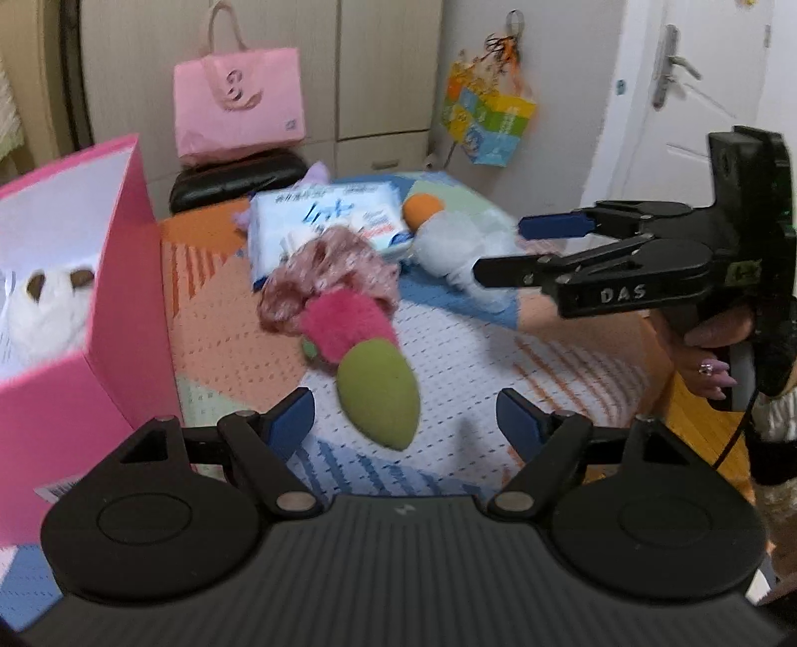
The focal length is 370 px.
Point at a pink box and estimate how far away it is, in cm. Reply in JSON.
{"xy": [120, 358], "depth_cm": 10.2}
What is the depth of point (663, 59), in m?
0.531
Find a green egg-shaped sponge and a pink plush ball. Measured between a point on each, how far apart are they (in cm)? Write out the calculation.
Green egg-shaped sponge: at (377, 387), depth ≈ 17.3 cm
Pink plush ball: at (344, 317), depth ≈ 19.3 cm
Gap across the image ≈ 3.7 cm
Depth gap = 19.3 − 17.3 = 2.0 cm
Distance = √(gap across the image² + depth gap²) = √(3.7² + 2.0²) = 4.2 cm
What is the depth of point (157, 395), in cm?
13.9
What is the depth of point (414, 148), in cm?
119.6
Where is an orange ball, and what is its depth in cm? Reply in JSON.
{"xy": [419, 207], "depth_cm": 31.4}
